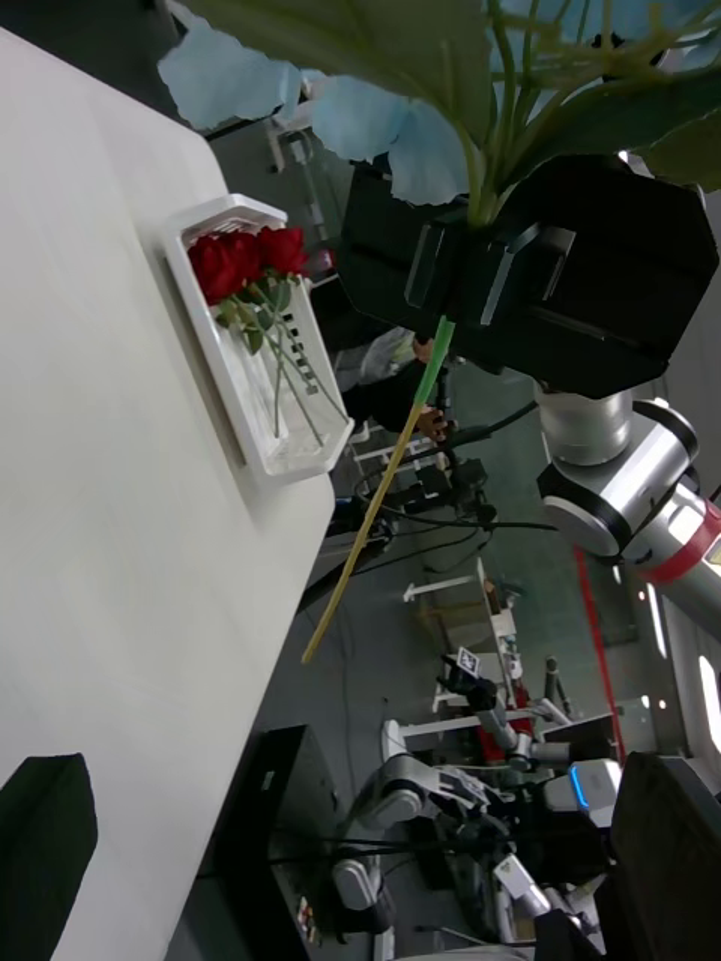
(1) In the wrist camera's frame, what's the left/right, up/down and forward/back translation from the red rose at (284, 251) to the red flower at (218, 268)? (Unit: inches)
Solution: 2.8 inches left; 2.2 inches down; 3.7 inches back
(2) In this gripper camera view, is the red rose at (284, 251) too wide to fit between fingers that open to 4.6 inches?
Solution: no
